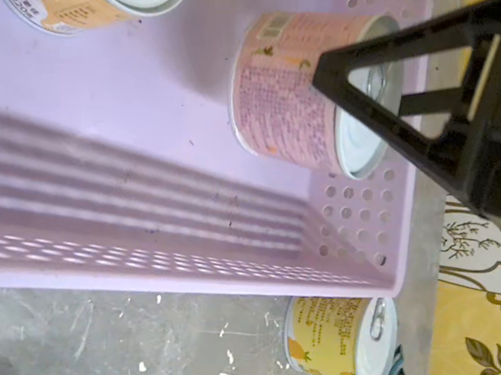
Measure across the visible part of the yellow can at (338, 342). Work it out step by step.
True span ≈ 9.4 cm
Edges: (285, 339), (395, 347)
Apparent span = √((395 - 285)² + (347 - 339)²) = 110 px
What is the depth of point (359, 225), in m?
0.394
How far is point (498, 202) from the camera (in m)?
0.178
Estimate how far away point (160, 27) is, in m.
0.300
